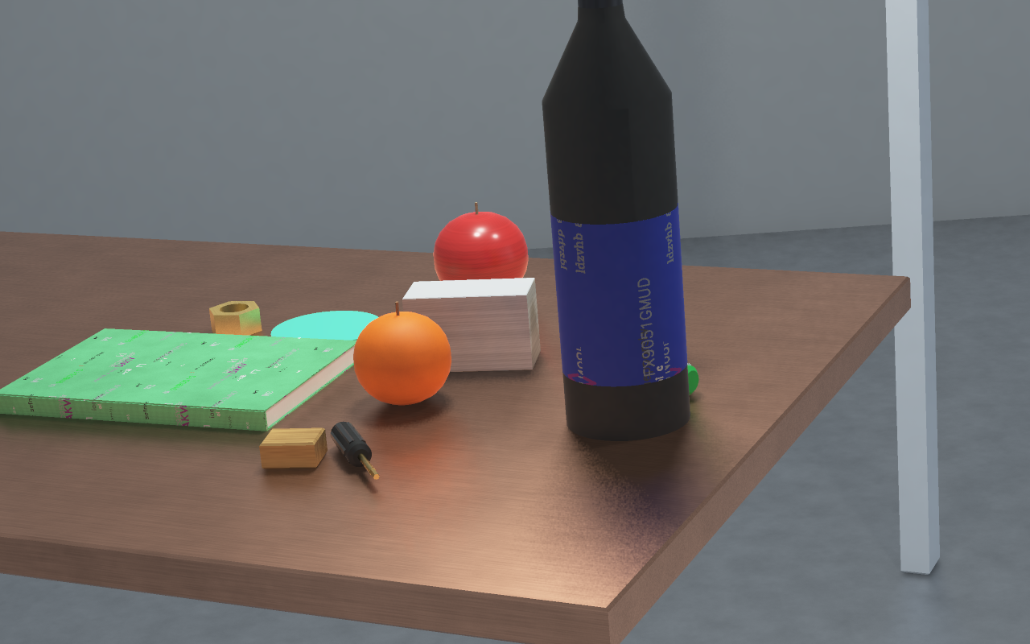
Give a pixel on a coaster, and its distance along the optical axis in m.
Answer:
[325,325], 1.765 m

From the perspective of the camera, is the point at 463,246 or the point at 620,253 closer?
the point at 620,253

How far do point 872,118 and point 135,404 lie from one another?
3.212 metres

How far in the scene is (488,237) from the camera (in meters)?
1.769

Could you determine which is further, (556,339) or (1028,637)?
(1028,637)

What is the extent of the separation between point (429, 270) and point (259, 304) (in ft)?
0.526

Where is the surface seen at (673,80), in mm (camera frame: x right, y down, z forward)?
(341, -517, 4559)

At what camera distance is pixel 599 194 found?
4.639 ft

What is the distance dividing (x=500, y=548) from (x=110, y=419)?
1.357 ft

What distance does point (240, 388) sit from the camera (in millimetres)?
1590

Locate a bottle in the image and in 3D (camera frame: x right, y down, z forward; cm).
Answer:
(615, 233), at (6.8, -5.9, 142.1)

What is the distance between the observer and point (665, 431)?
4.827ft

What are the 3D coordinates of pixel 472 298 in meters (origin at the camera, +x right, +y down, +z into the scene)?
(-0.032, -0.018, 1.615)

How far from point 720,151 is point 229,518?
10.873ft

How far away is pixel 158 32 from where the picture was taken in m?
4.560

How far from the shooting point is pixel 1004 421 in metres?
3.459

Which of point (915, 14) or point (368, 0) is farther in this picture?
point (368, 0)

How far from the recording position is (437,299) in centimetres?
161.9

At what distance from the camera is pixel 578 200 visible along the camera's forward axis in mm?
1421
